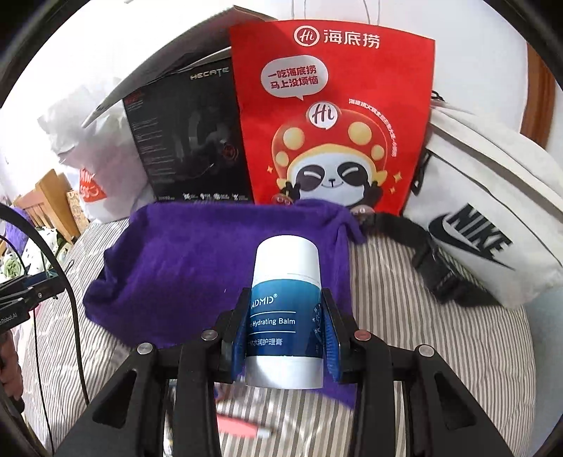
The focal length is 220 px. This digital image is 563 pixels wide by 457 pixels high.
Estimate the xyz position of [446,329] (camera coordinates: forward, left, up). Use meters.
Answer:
(0.185, -0.188, -0.106)

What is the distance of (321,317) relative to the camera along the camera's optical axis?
96 millimetres

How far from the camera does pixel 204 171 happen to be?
313 mm

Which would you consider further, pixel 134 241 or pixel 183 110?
pixel 134 241

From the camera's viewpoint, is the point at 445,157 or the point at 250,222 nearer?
the point at 445,157

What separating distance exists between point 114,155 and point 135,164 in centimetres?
5.0

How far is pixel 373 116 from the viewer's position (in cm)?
20.2

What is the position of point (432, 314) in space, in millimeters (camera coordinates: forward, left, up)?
(202, -174, -90)

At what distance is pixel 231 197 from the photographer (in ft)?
1.131

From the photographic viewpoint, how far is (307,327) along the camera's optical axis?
0.284 ft

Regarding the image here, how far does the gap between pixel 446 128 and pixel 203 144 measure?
32.5cm

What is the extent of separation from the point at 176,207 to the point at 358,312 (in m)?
0.299

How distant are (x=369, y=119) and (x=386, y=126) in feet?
0.074

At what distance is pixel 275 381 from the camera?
74 millimetres

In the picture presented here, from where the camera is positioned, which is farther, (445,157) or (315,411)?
(445,157)

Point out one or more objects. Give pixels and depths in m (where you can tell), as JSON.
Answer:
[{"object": "white Nike bag", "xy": [486, 225]}, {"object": "red panda bag", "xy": [331, 116], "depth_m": 0.214}, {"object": "pink tube", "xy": [243, 427]}, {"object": "towel", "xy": [197, 257], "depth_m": 0.276}]

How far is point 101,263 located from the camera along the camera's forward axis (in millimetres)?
282

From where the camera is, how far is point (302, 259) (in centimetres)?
10.5
